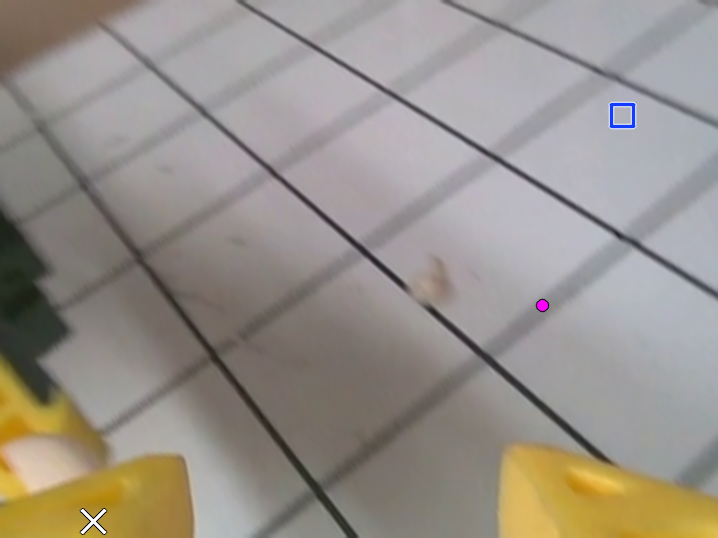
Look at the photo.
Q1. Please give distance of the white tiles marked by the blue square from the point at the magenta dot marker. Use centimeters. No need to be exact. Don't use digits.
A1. fifteen centimetres

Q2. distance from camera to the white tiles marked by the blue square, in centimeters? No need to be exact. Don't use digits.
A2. forty-seven centimetres

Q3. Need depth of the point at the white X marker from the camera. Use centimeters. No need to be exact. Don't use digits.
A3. seven centimetres

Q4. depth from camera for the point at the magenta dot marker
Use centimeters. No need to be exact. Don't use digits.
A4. thirty-nine centimetres

